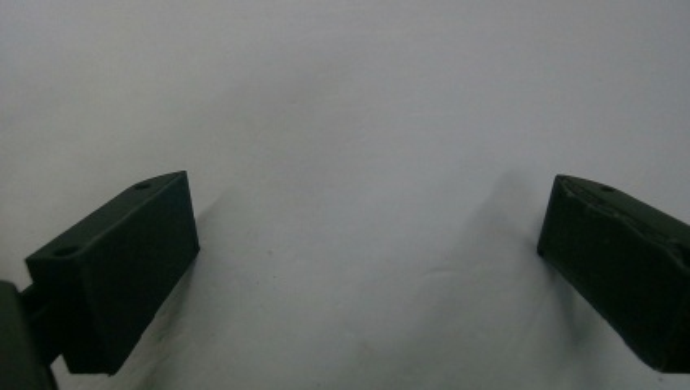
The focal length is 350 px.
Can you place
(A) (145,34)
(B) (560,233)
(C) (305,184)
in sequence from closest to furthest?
(B) (560,233)
(C) (305,184)
(A) (145,34)

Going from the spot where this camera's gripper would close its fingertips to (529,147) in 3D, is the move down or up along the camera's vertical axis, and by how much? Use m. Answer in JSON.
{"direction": "up", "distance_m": 0.022}

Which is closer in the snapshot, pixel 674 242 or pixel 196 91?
pixel 674 242

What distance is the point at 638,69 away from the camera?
0.421 feet

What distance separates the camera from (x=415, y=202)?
0.103 metres

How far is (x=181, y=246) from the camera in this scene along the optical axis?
3.09 inches

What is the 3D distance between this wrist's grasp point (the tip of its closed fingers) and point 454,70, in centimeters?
6.0

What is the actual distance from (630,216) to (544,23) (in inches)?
4.15

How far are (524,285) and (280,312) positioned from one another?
65mm

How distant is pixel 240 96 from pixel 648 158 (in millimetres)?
135

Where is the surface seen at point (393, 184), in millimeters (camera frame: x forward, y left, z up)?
(105, -15, 3)

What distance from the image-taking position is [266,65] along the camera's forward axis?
0.405 feet

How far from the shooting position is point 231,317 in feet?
0.288

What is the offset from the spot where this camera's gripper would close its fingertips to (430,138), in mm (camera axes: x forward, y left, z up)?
(0, -17, 24)

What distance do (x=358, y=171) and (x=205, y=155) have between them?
47mm

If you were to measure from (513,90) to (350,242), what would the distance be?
8.0cm

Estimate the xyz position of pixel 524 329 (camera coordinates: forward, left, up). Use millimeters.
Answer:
(89, -46, -34)

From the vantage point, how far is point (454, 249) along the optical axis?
9.7 cm

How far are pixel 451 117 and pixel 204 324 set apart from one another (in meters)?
0.096

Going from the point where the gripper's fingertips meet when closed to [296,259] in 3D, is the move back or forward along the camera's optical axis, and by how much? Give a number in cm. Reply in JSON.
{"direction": "back", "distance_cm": 1.8}

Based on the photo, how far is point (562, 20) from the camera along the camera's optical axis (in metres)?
0.137

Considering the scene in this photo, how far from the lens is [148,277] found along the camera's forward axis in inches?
2.69

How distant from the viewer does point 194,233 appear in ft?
0.284

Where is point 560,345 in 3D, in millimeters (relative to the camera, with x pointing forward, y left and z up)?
(88, -54, -38)

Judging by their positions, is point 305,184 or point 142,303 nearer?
point 142,303

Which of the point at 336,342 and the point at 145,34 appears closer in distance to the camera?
the point at 336,342

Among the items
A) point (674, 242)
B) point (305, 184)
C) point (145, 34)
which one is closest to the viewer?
point (674, 242)
